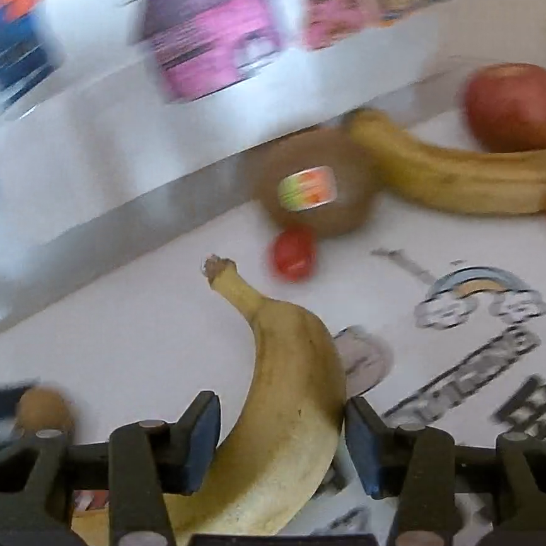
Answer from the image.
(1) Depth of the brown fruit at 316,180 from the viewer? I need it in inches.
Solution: 8.9 in.
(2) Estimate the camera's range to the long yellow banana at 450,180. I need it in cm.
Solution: 23.5 cm.
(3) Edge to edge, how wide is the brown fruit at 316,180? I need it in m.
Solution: 0.063 m.
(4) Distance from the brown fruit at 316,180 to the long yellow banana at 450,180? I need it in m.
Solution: 0.073 m.
